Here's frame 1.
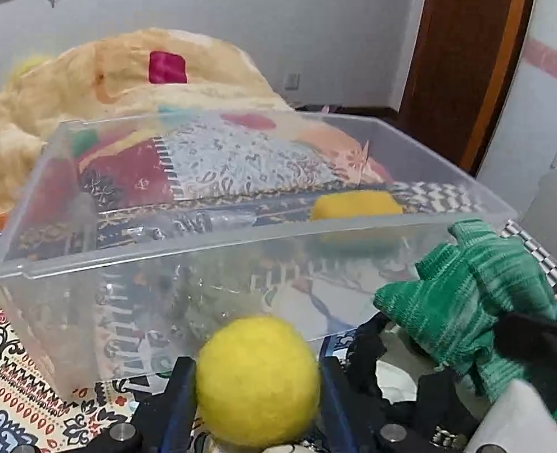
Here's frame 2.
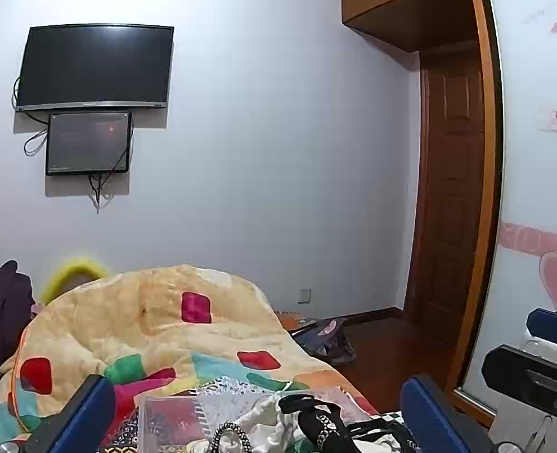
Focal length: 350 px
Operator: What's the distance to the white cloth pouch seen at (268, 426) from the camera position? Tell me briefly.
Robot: Approximately 30.2 cm.
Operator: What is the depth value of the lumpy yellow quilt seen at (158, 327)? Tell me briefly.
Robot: 79.0 cm, roughly.
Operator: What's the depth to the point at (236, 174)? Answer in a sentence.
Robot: I'd estimate 178.2 cm.
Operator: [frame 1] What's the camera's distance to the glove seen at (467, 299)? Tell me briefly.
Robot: Close to 11.5 cm.
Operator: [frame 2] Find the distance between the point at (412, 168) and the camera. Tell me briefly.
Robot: 235.6 cm or so.
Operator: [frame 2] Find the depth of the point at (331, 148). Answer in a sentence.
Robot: The camera is 203.9 cm from the point at (331, 148).
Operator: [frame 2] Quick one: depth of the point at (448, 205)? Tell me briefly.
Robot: Roughly 207.7 cm.
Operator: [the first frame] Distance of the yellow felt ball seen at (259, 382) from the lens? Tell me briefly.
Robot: 9.7 cm or so.
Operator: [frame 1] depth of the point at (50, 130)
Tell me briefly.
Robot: 52.9 cm, roughly.
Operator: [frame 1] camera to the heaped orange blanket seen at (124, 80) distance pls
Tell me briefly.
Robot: 60.8 cm.
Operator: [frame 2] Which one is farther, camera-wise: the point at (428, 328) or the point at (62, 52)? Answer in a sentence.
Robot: The point at (428, 328) is farther.
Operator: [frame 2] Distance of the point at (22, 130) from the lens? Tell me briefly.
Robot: Estimated at 124.0 cm.
